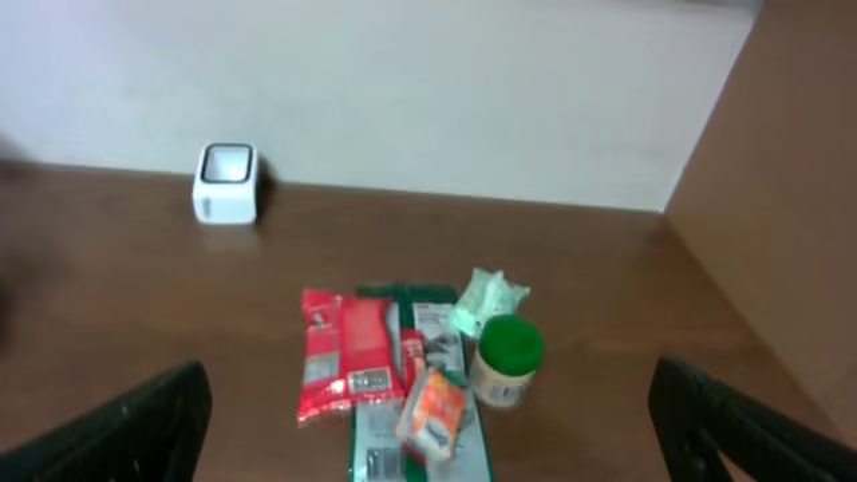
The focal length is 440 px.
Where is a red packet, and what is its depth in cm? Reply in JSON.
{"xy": [344, 354], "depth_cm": 48.0}
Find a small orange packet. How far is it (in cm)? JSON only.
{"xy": [431, 414], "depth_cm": 41.8}
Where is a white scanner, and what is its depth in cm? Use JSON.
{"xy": [224, 184], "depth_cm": 65.8}
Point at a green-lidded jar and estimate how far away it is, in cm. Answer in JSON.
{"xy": [508, 360], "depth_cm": 44.6}
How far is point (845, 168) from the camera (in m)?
0.51
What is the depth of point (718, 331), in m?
0.62
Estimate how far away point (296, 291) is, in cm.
59.5
